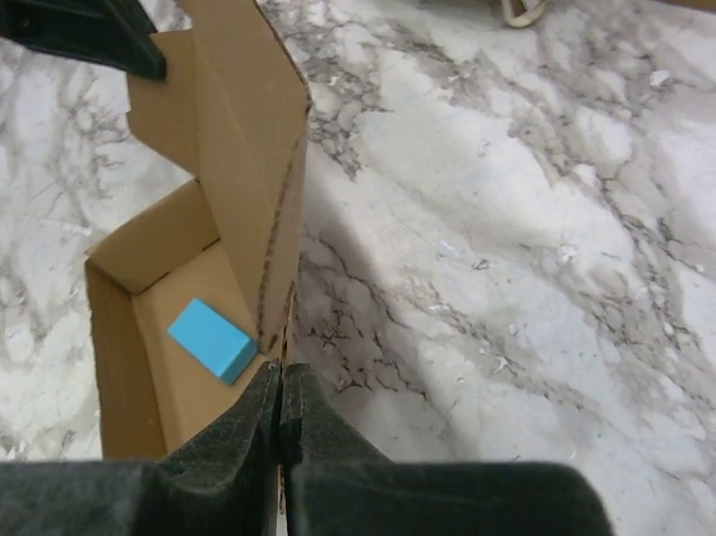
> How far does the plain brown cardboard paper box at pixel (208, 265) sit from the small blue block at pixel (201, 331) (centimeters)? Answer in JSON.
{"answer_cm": 5.5}
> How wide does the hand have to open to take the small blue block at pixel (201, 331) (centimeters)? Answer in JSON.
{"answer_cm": 2.9}
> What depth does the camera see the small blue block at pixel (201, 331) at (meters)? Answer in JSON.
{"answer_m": 0.306}
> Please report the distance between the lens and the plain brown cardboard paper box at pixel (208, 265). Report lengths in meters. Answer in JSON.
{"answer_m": 0.340}
